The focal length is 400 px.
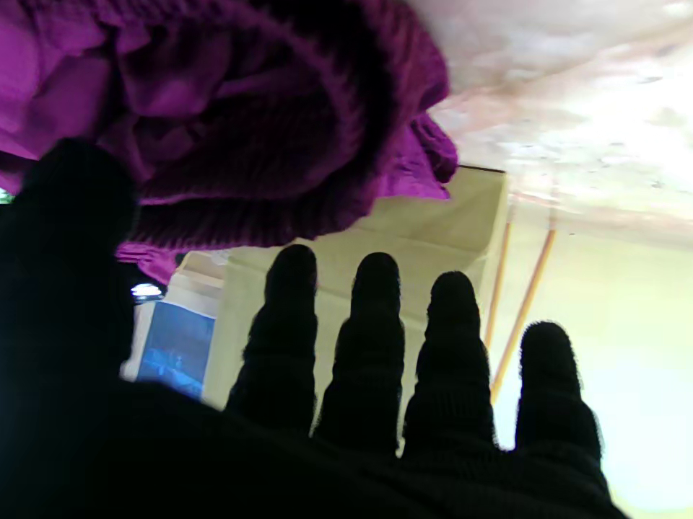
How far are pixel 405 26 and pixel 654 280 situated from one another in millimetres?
633

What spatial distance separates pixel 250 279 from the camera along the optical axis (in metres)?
0.322

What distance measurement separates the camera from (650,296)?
1.849ft

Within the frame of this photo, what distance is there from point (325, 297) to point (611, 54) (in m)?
0.226

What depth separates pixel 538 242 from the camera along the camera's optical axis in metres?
0.628

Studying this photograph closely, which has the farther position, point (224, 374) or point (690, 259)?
point (690, 259)

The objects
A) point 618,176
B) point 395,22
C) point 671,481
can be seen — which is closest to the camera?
point 395,22

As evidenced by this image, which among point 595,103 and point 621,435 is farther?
point 621,435

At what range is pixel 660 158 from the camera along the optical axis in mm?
187

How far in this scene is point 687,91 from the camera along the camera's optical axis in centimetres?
11.9

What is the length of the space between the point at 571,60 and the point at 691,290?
600 millimetres

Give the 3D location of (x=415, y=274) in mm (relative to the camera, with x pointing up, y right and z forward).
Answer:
(-10, 48, 273)

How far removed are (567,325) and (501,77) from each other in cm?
57.9

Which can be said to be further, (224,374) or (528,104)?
(224,374)

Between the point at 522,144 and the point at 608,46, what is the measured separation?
102 mm

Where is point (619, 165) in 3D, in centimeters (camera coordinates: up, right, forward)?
(5.0, 14.5, 20.9)

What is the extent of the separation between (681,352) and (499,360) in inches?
9.46

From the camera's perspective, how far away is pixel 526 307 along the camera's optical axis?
63.6 centimetres

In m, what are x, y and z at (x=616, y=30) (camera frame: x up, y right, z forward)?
(0.056, 0.066, 0.095)

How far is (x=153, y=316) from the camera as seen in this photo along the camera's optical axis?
35.81 inches

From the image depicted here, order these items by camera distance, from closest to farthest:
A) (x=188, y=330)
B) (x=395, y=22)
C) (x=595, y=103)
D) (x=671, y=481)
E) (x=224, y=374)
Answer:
(x=395, y=22)
(x=595, y=103)
(x=224, y=374)
(x=671, y=481)
(x=188, y=330)

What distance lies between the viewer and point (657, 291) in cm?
56.0

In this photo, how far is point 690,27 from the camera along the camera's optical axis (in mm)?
89
